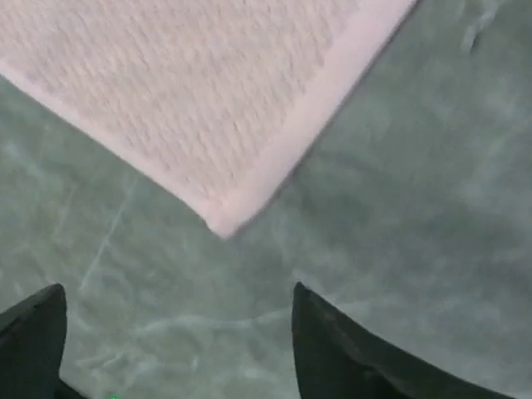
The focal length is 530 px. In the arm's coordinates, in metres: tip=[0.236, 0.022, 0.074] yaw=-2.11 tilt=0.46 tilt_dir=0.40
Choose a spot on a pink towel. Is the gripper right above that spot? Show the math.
Pink towel: pixel (198, 39)
Where the gripper would land: (246, 192)
Error right in the image ≈ -0.018 m
Error up in the image ≈ 0.054 m
Image right, in the arm's axes = (cos(yaw), sin(yaw)) = (cos(-2.11), sin(-2.11)) = (-0.513, -0.858)
Image up, in the arm's axes = (-sin(yaw), cos(yaw)) = (0.858, -0.513)
Move = error right × image right + error up × image up = -0.018 × (-0.513, -0.858) + 0.054 × (0.858, -0.513) = (0.056, -0.012) m
Goal = tip + move = (0.236, 0.022) + (0.056, -0.012) = (0.292, 0.010) m
Length of the move = √(0.056² + (-0.012)²) = 0.057 m
Lined up (within 0.02 m)? 0.057 ≥ 0.02, so no
